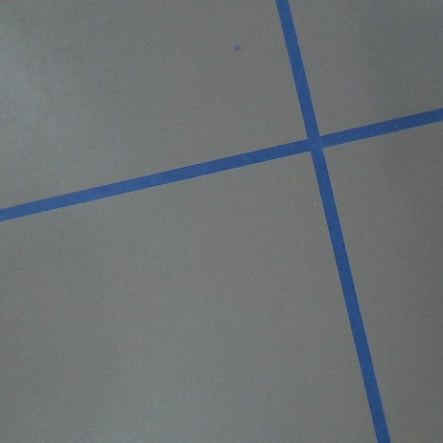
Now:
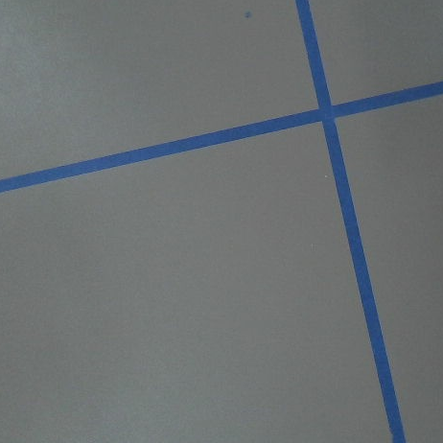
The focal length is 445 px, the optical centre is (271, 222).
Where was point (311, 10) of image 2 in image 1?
[298, 42]
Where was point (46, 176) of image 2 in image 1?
[41, 207]
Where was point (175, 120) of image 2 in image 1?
[167, 150]
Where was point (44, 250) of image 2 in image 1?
[39, 279]
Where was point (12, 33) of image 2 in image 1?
[7, 66]
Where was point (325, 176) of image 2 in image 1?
[314, 205]
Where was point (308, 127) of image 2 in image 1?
[296, 156]
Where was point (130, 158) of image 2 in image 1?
[123, 188]
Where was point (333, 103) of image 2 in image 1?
[321, 133]
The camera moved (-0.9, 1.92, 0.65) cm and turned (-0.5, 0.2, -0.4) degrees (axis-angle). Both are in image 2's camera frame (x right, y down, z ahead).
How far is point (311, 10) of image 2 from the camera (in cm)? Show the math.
Same point in image 1: (298, 42)
Lens distortion: small
Without the rotation = (298, 42) rotated by (0.5, -0.2, 0.4) degrees = (298, 38)
Disparity in y = 38 − 10 = 28 px
Pixels from centre = 38 − 222 = -184 px
Depth = (focal length × move down − pixels from centre × move ahead) ÷ disparity = (445 × 1.92 − (-184) × 0.65) ÷ 28 = (854.4 − (-119.6)) ÷ 28 = 974 ÷ 28 = 34.8 cm
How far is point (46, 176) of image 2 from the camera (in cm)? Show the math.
Same point in image 1: (41, 207)
Lens distortion: small
Without the rotation = (41, 207) rotated by (0.5, -0.2, 0.4) degrees = (39, 201)
Disparity in y = 201 − 176 = 25 px
Pixels from centre = 201 − 222 = -21 px
Depth = (focal length × move down − pixels from centre × move ahead) ÷ disparity = (445 × 1.92 − (-21) × 0.65) ÷ 25 = (854.4 − (-13.65)) ÷ 25 = 868.05 ÷ 25 = 34.7 cm
